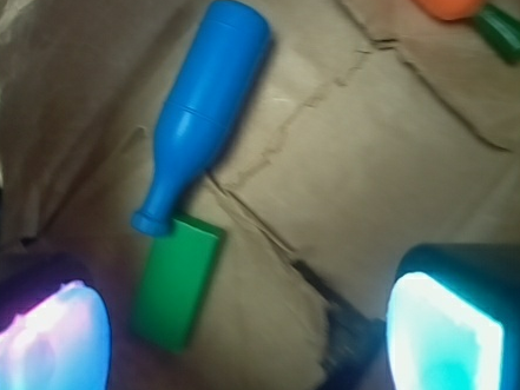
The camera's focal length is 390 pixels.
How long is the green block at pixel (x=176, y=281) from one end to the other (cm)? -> roughly 6.5 centimetres
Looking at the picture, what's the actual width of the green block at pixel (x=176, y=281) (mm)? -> roughly 33 millimetres
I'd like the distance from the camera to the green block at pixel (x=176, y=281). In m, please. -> roughly 0.185 metres
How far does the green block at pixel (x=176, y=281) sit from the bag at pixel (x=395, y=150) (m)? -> roughly 0.124 metres
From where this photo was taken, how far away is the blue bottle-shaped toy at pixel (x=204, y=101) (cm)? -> roughly 17.3 centimetres
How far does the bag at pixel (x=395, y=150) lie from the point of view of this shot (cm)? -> roughly 18.9 centimetres
